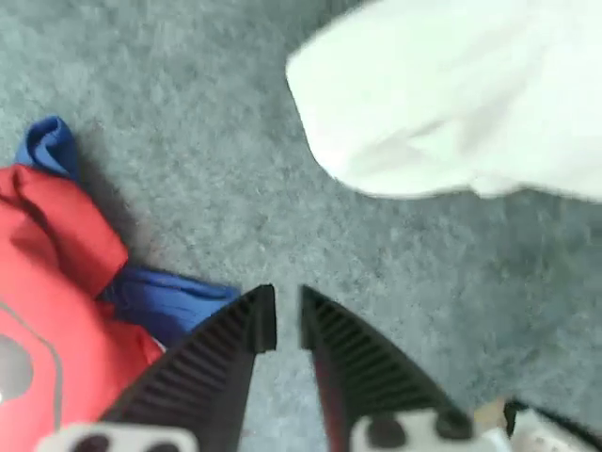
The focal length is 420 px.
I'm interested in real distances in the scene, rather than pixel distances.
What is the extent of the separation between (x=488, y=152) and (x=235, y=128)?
12.1 cm

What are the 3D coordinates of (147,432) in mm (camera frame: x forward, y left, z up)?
(75, 27, -36)

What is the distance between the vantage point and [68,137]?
212 millimetres

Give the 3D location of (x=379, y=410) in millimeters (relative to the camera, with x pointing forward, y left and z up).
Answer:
(82, -15, -35)

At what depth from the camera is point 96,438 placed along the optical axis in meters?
0.071

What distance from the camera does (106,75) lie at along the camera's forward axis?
0.208 meters

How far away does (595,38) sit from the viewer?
0.180 meters

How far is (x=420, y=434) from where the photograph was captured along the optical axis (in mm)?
73

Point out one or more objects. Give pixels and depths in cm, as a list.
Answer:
- red shirt [57, 272]: 19.5 cm

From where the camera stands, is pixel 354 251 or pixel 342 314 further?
pixel 354 251

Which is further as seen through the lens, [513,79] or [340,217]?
[340,217]

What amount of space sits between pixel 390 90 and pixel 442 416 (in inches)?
5.99

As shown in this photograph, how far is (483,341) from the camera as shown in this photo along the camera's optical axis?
23.6 centimetres

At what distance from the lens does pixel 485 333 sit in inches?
9.24

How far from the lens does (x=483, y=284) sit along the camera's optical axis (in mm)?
227

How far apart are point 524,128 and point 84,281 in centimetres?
22.1

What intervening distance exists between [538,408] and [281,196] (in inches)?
7.53

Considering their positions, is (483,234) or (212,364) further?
(483,234)
